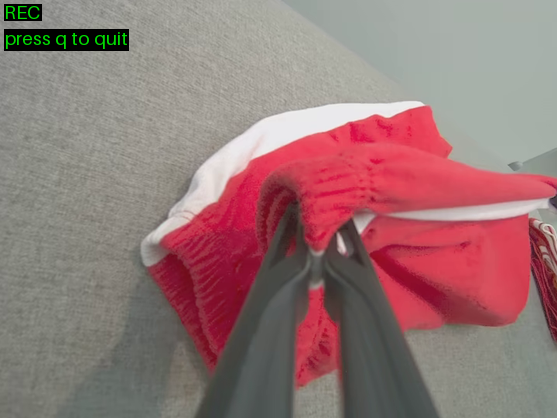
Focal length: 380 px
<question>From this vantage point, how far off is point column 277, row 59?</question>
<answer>10.7 inches</answer>
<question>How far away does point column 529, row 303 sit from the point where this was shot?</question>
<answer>15.3 inches</answer>
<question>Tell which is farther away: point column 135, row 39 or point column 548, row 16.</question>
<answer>point column 548, row 16</answer>
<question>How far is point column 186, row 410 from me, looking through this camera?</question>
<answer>6.0 inches</answer>
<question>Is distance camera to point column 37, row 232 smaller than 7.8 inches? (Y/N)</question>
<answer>Y</answer>
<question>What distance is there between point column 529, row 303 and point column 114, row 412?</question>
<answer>16.3 inches</answer>
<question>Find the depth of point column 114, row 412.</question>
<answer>5.4 inches</answer>
